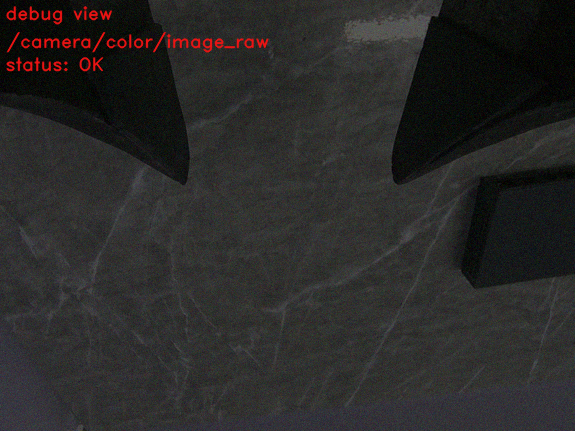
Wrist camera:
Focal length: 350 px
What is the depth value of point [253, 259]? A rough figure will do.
30 centimetres
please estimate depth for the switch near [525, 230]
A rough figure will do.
28 centimetres
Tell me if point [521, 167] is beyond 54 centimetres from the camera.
no
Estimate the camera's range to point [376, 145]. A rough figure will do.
25 centimetres
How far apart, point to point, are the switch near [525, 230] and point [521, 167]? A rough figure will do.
5 centimetres
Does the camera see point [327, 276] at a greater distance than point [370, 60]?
yes
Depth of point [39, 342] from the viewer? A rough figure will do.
34 centimetres
